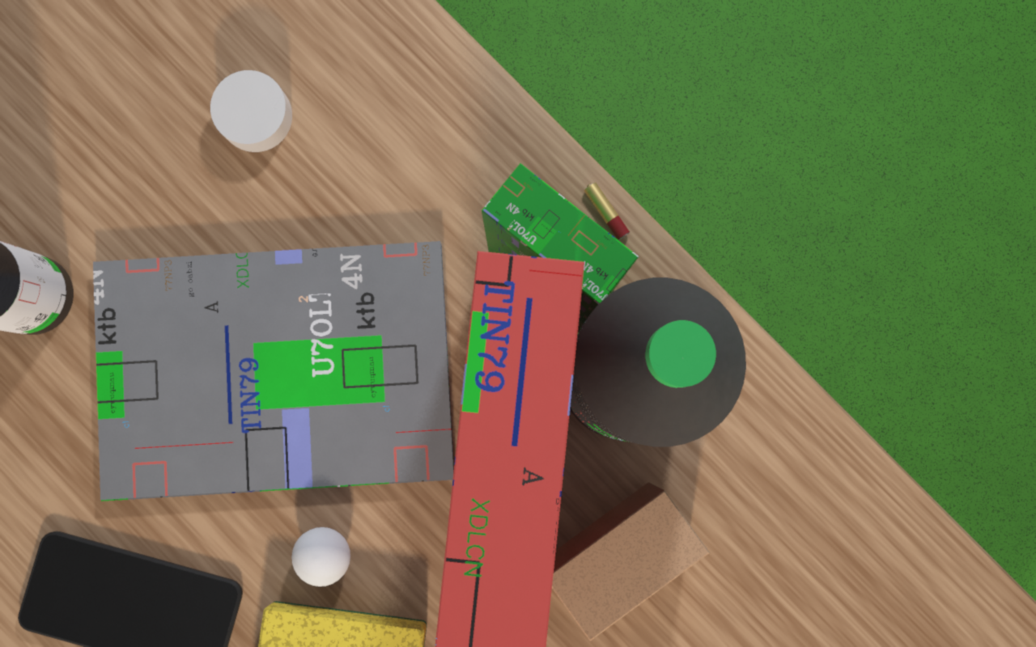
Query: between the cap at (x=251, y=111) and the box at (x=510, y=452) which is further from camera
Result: cap
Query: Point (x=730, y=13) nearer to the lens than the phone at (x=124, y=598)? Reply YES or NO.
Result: NO.
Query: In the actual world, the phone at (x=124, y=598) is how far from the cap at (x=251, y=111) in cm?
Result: 35.2
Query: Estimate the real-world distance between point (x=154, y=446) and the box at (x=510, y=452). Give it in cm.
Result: 37.0
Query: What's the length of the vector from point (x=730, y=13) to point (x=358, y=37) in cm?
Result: 94.1
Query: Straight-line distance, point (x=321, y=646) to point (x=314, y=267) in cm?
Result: 26.2
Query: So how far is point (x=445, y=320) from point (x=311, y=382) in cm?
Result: 10.5
